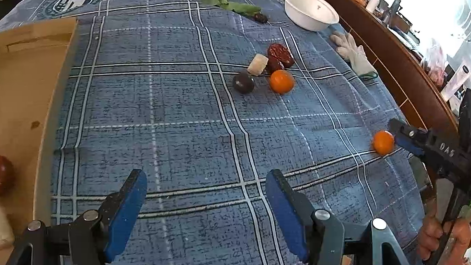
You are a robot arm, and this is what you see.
How far is the dark plum located at [243, 81] located from the white bowl located at [309, 9]? No need to be exact. Spell it out.
three hundred eighty-seven millimetres

Would the small orange located at [281, 80] make it through a 60 millimetres-wide passage?
yes

Of the white chunk located at [257, 64] and the white bowl located at [309, 9], which lies nearer to the camera?
the white chunk

How much distance separates the camera from the dark plum located at [243, 81]? No need to be exact. Spell it out.
two hundred thirty-eight millimetres

